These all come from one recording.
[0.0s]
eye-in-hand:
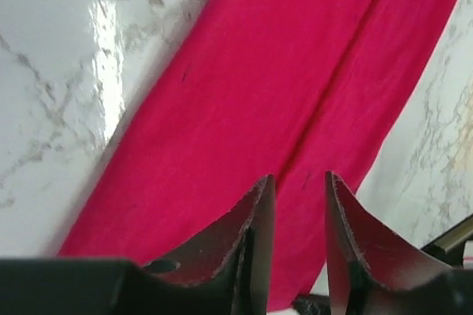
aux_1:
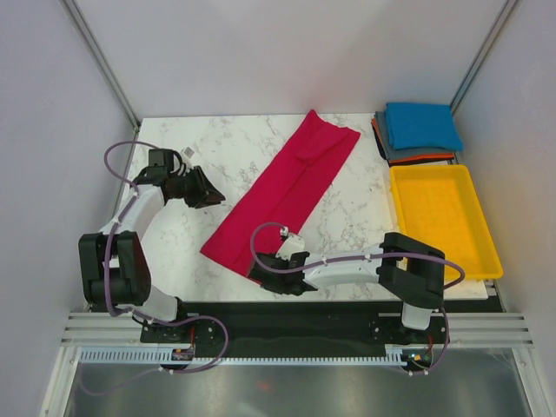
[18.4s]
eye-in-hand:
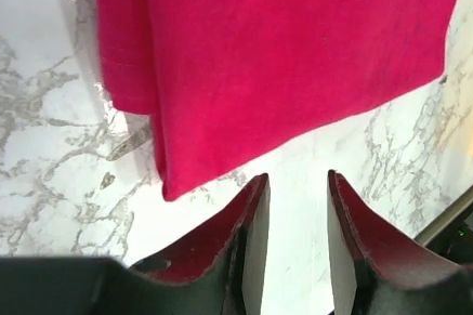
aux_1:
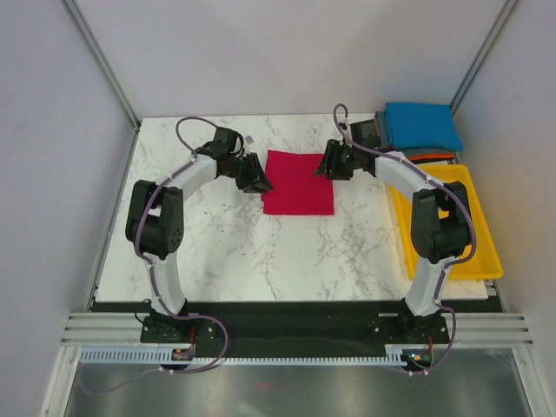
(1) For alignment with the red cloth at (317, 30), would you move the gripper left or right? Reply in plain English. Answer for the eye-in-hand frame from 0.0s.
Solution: The side of the gripper that the red cloth at (317, 30) is on is the right.
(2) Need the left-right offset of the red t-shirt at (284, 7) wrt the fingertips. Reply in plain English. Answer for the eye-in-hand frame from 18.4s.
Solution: Compared with the fingertips, the red t-shirt at (284, 7) sits off to the side by 0.006 m to the left.
